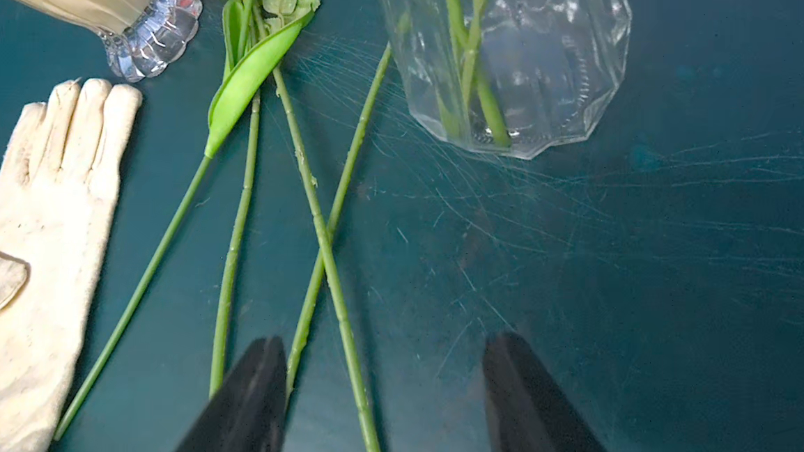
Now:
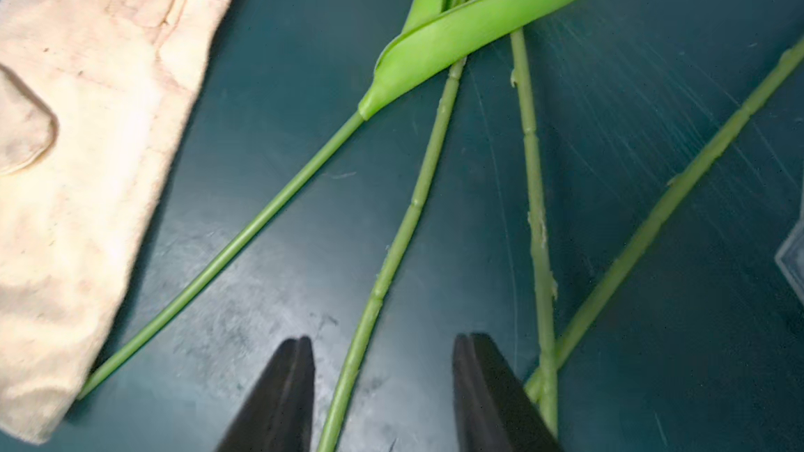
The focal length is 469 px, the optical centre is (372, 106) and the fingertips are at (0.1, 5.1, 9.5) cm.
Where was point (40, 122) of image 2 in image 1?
[17, 268]
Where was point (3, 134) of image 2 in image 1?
out of view
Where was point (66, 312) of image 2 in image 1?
[41, 378]
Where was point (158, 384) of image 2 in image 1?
[112, 391]
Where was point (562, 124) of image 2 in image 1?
[315, 106]
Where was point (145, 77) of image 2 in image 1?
[82, 204]
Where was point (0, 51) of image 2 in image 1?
out of view
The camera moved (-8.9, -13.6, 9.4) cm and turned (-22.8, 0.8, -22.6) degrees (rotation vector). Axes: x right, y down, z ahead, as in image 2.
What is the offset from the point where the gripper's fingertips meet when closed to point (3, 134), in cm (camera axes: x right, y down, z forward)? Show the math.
Match in image 1: out of view, so can't triangulate
Estimated depth ≈ 22.9 cm
Right of the camera = (x − centre x) × depth / focal length = (3 − 372) × 22.9 / 469 = -18.0 cm
Down from the camera = (y − centre y) × depth / focal length = (134 − 106) × 22.9 / 469 = 1.4 cm
From the fingertips = (right, down, depth) − fingertips = (-18.0, 1.4, 22.9) − (0.1, 5.1, 9.5) = (-18.1, -3.7, 13.4) cm
Would the fingertips close on that exact spot? no
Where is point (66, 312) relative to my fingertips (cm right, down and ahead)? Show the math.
Match in image 1: (41, 378)
Lens distortion: small
Corrected for the turn = (41, 378) rotated by (22.8, -0.8, 22.6) degrees = (20, 40)
Shift in y = 40 − 312 = -272 px
Pixels from centre = 40 − 106 = -66 px
Depth = (focal length × move down − pixels from centre × move ahead) / shift = (469 × (-13.6) − (-66) × 9.4) / (-272) = (-6378.4 − (-620.4)) / (-272) = -5758 / (-272) = 21.2 cm
Right of the camera ≈ -13.9 cm
Down from the camera ≈ 8.7 cm
From the fingertips = (right, down, depth) − fingertips = (-13.9, 8.7, 21.2) − (0.1, 5.1, 9.5) = (-14.0, 3.6, 11.7) cm
Would the fingertips close on that exact spot? no
